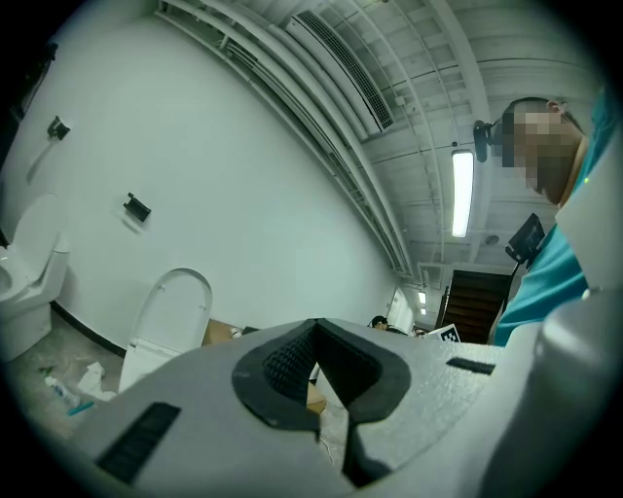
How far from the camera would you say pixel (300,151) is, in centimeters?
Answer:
143.7
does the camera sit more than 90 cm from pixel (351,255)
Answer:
Yes
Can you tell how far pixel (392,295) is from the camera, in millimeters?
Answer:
3590
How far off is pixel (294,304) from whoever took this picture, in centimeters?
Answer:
146.9
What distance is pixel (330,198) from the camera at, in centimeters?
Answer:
178.5
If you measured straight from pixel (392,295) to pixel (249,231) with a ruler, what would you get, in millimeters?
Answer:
3867
